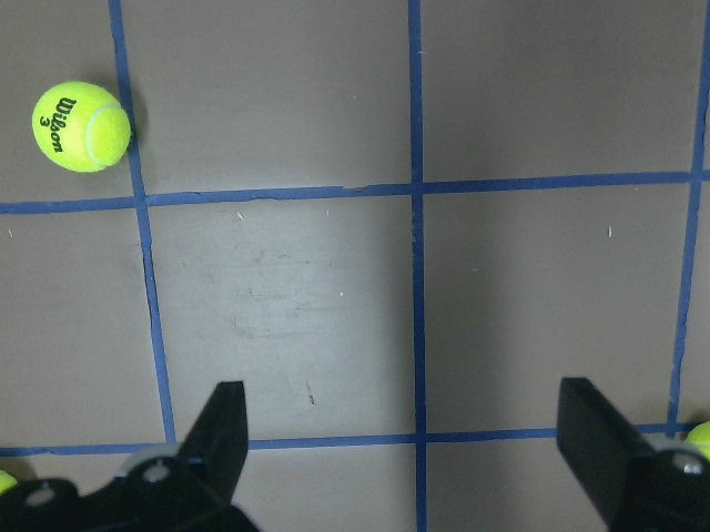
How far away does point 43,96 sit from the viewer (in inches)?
15.08

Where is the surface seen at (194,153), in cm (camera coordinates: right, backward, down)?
(-14.5, -44.4, -9.5)

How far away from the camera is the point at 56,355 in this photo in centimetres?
48.6

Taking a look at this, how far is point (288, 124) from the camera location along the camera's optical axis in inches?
17.27

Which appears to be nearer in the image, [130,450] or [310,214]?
[310,214]

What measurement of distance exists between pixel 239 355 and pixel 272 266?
92mm

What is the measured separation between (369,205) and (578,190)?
0.182 meters

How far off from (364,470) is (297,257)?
0.734 feet

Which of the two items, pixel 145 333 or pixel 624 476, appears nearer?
pixel 624 476

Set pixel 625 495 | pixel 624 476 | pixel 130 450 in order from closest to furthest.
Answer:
pixel 625 495 < pixel 624 476 < pixel 130 450

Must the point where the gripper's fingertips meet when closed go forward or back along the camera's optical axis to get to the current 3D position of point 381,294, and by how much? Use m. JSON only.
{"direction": "forward", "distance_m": 0.313}

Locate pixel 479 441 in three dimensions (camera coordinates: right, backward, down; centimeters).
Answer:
(11.3, -50.7, 17.4)

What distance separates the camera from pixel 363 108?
0.435 meters

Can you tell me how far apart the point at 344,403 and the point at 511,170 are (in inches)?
10.43

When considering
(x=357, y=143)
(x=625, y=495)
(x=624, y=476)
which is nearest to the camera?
(x=625, y=495)

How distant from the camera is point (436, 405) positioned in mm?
497

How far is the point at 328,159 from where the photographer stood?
0.445 m

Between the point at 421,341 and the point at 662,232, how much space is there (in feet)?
0.774

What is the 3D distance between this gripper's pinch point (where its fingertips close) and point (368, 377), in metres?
0.339

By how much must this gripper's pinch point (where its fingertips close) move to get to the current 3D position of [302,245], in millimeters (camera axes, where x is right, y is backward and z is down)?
(-67, -303, -55)

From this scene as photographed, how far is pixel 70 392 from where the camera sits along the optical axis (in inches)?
19.49

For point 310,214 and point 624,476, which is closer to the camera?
point 624,476

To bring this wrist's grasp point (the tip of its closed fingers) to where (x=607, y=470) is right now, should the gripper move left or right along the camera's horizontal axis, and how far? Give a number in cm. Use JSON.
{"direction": "right", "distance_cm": 4.2}

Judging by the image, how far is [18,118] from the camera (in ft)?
1.433

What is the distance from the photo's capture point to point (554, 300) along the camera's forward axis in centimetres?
47.4

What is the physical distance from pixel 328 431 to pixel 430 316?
0.152m

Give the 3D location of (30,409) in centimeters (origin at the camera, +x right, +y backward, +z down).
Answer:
(-32.2, -49.9, 14.1)
